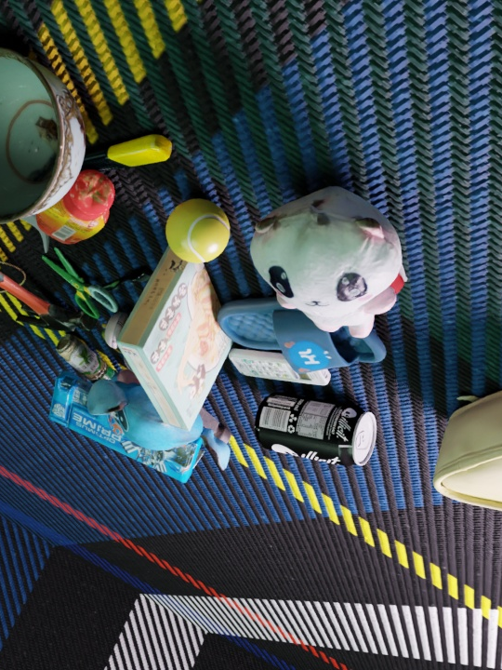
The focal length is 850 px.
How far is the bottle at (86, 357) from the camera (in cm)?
133.9
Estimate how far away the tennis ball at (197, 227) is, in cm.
86.9
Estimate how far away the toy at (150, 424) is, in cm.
122.5
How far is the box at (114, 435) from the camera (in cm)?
135.5
